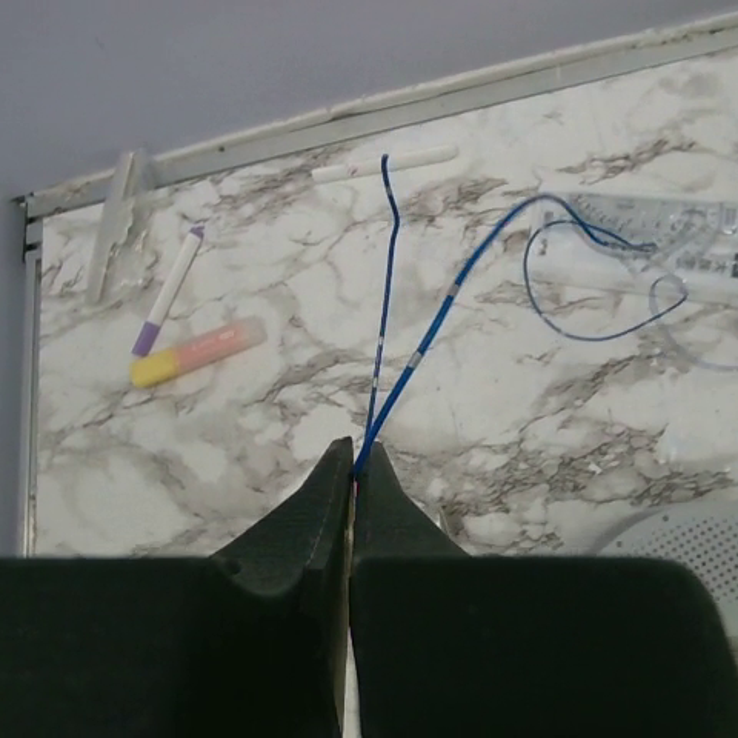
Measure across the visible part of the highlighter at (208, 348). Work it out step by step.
True size ≈ 12.0 cm
Edges: (131, 378), (263, 327)
Apparent size = √((263 - 131)² + (378 - 327)²) = 142 px
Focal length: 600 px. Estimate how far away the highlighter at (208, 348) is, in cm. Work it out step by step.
Depth = focal length × true size / apparent size = 600 × 12.0 / 142 = 50.7 cm
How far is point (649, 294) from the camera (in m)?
0.44
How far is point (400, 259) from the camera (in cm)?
49.0
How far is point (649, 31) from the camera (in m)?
0.49
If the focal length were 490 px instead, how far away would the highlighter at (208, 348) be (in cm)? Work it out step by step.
Depth = focal length × true size / apparent size = 490 × 12.0 / 142 = 41.4 cm
